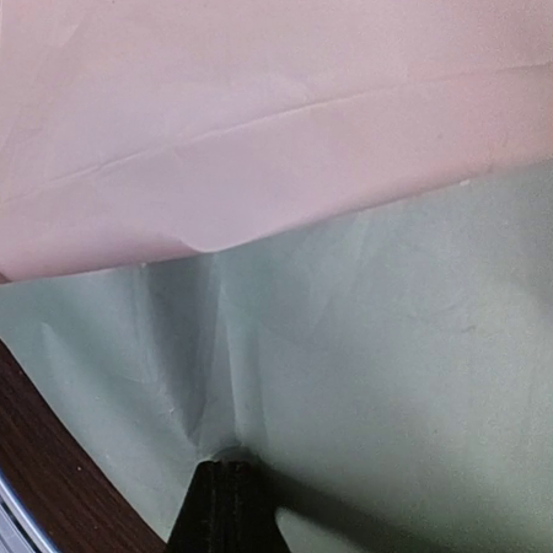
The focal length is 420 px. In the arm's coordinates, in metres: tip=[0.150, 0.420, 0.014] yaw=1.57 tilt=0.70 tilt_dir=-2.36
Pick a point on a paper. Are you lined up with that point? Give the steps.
Paper: at (186, 109)
Spot straight below the gripper: (225, 478)
Gap right in the picture ≈ -0.009 m
Gap up in the picture ≈ 0.092 m
Picture right, in the arm's axes = (cos(yaw), sin(yaw)) = (cos(1.57), sin(1.57)) = (0.001, 1.000)
Picture up, in the arm's axes = (-sin(yaw), cos(yaw)) = (-1.000, 0.001)
Move = gap right × picture right + gap up × picture up = -0.009 × (0.001, 1.000) + 0.092 × (-1.000, 0.001) = (-0.092, -0.009) m
New position = tip + move = (0.150, 0.420) + (-0.092, -0.009) = (0.058, 0.411) m
Distance to move = √((-0.092)² + (-0.009)²) = 0.092 m
Lined up (within 0.02 m)? 0.092 ≥ 0.02, so no
